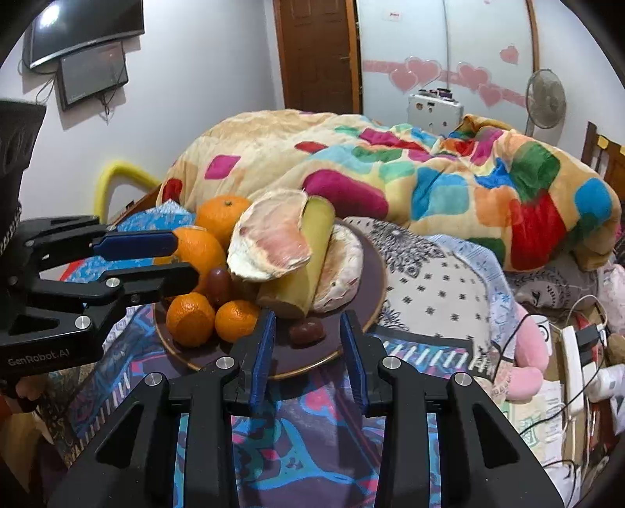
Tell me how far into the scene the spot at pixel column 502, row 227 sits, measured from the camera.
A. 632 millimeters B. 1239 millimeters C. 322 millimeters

C. 322 millimeters

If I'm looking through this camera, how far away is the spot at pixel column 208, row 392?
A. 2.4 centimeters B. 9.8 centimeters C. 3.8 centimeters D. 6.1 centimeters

D. 6.1 centimeters

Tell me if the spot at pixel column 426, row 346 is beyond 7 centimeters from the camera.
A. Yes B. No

A. Yes

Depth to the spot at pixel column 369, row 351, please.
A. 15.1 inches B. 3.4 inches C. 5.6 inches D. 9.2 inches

B. 3.4 inches

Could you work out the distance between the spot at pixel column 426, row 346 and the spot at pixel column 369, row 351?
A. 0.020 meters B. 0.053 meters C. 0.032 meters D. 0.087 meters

D. 0.087 meters

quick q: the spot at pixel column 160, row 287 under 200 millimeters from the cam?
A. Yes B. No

A. Yes

